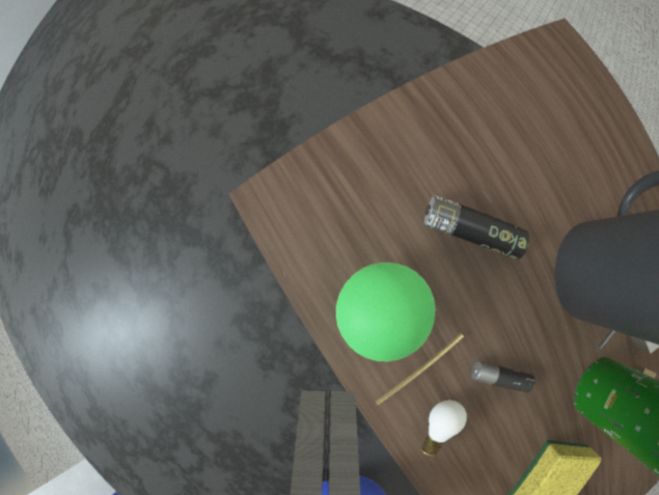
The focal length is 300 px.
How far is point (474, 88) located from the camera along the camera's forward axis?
18.7cm

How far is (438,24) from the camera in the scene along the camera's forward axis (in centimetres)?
19.4

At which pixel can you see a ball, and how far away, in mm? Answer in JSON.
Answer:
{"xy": [385, 311], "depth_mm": 137}

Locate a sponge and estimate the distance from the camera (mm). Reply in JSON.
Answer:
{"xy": [545, 488], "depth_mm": 139}

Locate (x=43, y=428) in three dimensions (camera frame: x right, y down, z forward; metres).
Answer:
(-2.312, 1.442, 1.246)

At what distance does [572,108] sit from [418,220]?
0.181m

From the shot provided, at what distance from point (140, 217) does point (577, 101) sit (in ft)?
1.317

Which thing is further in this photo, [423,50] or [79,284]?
[79,284]

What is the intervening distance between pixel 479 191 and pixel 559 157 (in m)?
0.083

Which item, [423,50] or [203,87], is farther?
[203,87]

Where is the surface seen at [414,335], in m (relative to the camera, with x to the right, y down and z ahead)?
(0.043, 0.044, 0.139)

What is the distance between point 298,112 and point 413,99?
0.087 m

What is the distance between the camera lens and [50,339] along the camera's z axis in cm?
24.7

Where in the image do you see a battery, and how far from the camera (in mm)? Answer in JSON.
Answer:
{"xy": [502, 377], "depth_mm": 166}

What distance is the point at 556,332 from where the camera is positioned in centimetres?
17.3

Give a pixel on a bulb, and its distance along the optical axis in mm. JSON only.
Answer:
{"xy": [443, 424], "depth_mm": 160}

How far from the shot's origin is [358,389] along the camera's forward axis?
0.193 metres

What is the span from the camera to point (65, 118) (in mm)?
254

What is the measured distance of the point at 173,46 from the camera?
230mm

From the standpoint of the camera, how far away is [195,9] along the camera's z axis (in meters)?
0.230

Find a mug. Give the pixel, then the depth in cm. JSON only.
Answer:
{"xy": [630, 269], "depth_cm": 9.7}
